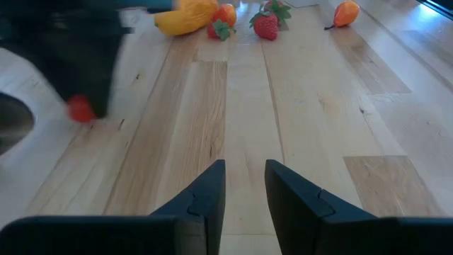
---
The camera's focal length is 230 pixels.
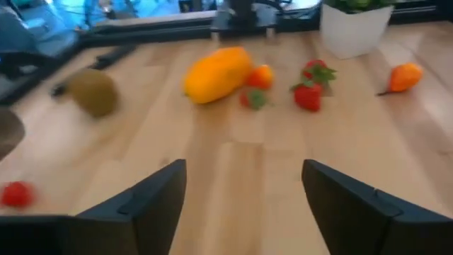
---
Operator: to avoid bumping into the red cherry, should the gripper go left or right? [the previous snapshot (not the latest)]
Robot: right
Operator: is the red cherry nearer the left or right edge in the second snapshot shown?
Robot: left
